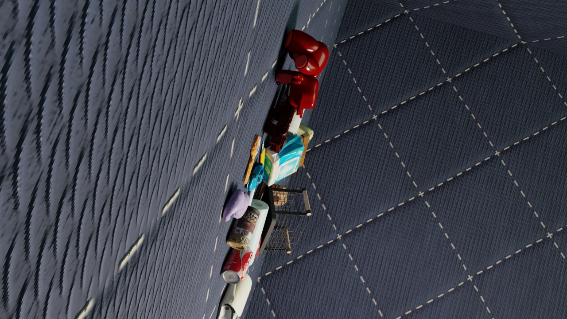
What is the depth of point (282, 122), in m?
1.060
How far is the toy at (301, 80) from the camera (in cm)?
100.0
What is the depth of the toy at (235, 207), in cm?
89.8
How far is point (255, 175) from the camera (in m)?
1.071
